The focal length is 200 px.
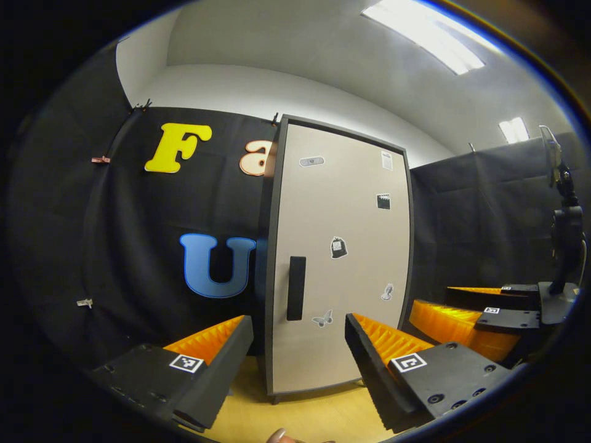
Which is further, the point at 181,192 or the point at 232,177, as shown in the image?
the point at 232,177

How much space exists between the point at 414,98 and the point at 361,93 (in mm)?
625

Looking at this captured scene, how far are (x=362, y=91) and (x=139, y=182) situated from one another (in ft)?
7.340

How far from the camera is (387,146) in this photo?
50.0cm

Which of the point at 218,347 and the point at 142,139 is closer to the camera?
the point at 218,347

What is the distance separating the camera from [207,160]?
812mm

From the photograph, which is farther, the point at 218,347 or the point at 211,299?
the point at 211,299

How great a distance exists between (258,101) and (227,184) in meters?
0.786

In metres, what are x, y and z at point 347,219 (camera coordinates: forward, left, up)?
(0.426, -0.115, 0.004)

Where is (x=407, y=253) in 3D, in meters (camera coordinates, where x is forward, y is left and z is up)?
(0.459, -0.298, -0.097)

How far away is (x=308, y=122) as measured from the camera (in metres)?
0.449

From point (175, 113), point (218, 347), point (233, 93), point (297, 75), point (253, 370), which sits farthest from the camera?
point (297, 75)

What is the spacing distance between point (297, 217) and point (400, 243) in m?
0.284

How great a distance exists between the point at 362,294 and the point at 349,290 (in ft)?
0.131

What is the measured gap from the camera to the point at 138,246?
0.630 meters

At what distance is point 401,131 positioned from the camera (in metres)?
1.771

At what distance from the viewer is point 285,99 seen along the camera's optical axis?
1214 millimetres

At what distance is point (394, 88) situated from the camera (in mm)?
1443

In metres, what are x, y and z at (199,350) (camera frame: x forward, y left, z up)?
(0.082, 0.057, -0.086)

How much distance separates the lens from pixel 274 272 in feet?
1.209

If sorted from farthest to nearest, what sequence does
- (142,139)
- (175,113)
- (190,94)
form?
(190,94), (175,113), (142,139)

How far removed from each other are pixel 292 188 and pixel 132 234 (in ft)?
2.427

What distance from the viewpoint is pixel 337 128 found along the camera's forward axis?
0.467 m
